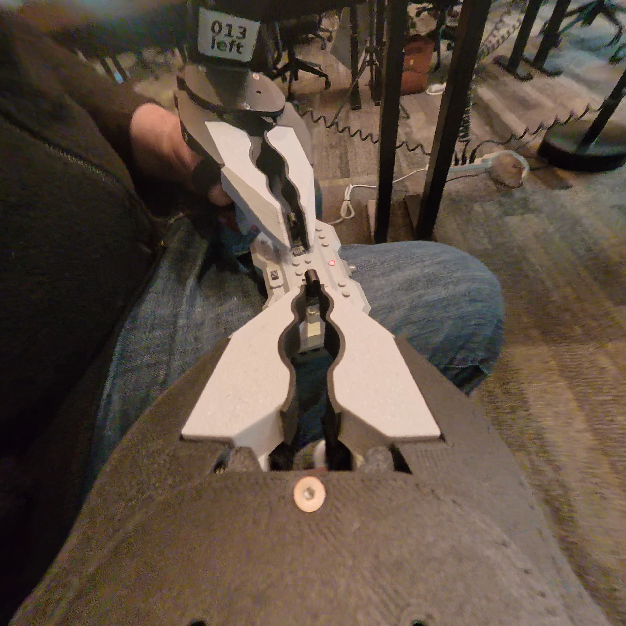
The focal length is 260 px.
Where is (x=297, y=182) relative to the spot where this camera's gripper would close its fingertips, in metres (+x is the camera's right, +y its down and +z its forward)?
(-0.011, -0.075, 0.028)

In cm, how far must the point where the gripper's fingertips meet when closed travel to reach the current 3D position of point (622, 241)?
145.5

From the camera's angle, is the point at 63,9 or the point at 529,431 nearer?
the point at 63,9

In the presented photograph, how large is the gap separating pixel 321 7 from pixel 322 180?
2.589ft

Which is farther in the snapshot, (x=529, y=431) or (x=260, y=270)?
(x=529, y=431)

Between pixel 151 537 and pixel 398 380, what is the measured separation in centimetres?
6.5

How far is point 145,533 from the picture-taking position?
0.145ft

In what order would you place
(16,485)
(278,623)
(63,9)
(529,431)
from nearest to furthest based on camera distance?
(278,623) < (16,485) < (63,9) < (529,431)

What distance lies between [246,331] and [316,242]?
10.4cm

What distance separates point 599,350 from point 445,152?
2.497 ft

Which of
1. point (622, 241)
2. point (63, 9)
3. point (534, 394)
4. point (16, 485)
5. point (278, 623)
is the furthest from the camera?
point (622, 241)

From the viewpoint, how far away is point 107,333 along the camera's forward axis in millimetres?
170

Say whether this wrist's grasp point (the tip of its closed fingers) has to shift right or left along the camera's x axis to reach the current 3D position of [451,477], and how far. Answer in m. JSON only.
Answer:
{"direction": "right", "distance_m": 0.029}

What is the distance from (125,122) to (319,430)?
307 mm

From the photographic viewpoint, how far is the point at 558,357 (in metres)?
0.789

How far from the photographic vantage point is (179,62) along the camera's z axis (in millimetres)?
3444

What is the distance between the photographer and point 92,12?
0.401m

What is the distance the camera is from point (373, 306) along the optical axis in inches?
7.61

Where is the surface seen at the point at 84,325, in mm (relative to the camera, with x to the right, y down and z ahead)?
(-134, 8, 155)

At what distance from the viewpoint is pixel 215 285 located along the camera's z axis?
0.211 m

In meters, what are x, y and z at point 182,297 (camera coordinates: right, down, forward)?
(-0.102, -0.012, 0.204)

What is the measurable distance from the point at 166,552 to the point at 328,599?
0.026 metres

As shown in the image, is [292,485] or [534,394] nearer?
[292,485]

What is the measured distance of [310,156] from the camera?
0.645 feet

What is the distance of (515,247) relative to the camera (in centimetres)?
105.4

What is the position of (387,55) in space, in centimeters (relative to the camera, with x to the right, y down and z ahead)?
(19.1, -66.0, 67.4)

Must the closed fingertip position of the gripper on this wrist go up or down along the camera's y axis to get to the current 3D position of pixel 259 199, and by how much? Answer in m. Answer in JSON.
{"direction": "up", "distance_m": 0.056}
